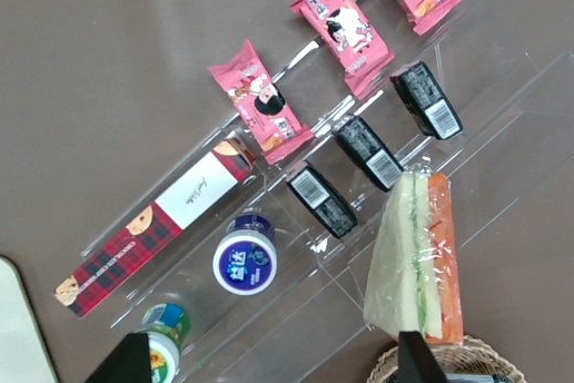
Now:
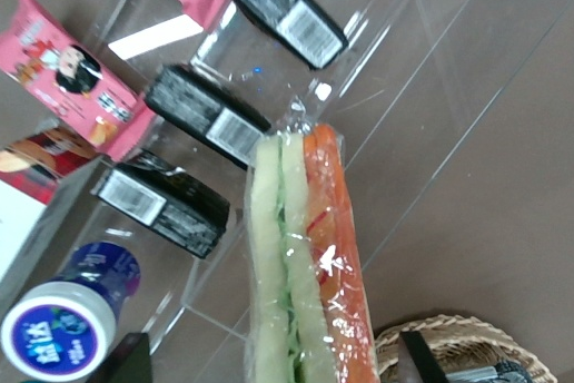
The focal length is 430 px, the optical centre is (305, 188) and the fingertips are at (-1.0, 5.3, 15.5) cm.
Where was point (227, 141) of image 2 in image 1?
[377, 169]
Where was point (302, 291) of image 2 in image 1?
[427, 259]
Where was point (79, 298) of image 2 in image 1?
[267, 243]
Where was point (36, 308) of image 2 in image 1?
[243, 242]
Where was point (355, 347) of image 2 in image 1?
[452, 296]
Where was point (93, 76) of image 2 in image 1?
[280, 106]
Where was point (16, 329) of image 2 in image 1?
[226, 252]
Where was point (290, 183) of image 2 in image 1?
[421, 201]
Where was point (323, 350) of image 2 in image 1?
[435, 292]
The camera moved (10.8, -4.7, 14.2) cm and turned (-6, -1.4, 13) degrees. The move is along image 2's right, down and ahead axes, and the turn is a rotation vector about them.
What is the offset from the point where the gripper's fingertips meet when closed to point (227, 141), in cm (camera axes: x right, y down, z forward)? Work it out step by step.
In image 1: (377, 169)
Lens distortion: small
Corrected for the turn = (377, 169) rotated by (6, 1.4, -13) degrees = (377, 106)
Shift in x = 377 - 227 = 150 px
Pixels from centre = 377 - 305 = 72 px
Depth = (focal length × move right - pixels from centre × move ahead) / shift = (430 × 10.8 - 72 × 14.2) / 150 = (4644 - 1022.4) / 150 = 3621.6 / 150 = 24.1 cm
Right of the camera = (x - centre x) × depth / focal length = (227 - 305) × 24.1 / 430 = -4.4 cm
Down from the camera = (y - centre y) × depth / focal length = (141 - 188) × 24.1 / 430 = -2.6 cm
From the fingertips = (right, down, depth) - fingertips = (-4.4, -2.6, 24.1) - (-1.0, 5.3, 15.5) = (-3.4, -7.9, 8.6) cm
Would closing now pinch that exact spot? no
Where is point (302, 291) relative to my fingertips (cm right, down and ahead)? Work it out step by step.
In image 1: (427, 259)
Lens distortion: small
Corrected for the turn = (427, 259) rotated by (6, 1.4, -13) degrees = (445, 184)
Shift in x = 445 - 302 = 143 px
Pixels from centre = 445 - 305 = 140 px
Depth = (focal length × move right - pixels from centre × move ahead) / shift = (430 × 10.8 - 140 × 14.2) / 143 = (4644 - 1988) / 143 = 2656 / 143 = 18.6 cm
Right of the camera = (x - centre x) × depth / focal length = (302 - 305) × 18.6 / 430 = -0.1 cm
Down from the camera = (y - centre y) × depth / focal length = (291 - 188) × 18.6 / 430 = 4.5 cm
From the fingertips = (right, down, depth) - fingertips = (-0.1, 4.5, 18.6) - (-1.0, 5.3, 15.5) = (0.9, -0.8, 3.1) cm
Would closing now pinch that exact spot? no
